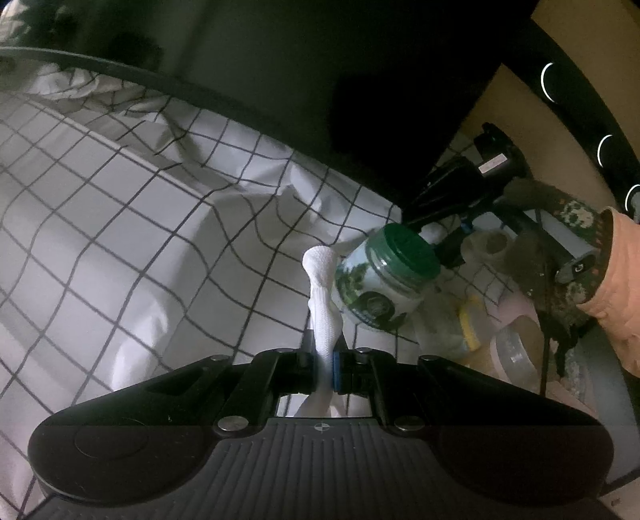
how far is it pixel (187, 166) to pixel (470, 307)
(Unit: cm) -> About 35.8 centimetres apart.
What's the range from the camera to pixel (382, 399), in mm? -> Approximately 69 millimetres.
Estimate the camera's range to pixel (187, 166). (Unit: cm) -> The camera is 26.1 centimetres from pixel (187, 166).
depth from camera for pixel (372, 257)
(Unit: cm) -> 25.4 centimetres from the camera.
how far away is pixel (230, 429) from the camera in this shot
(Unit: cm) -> That's 5.6 centimetres.
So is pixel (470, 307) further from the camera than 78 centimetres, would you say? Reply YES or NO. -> NO.
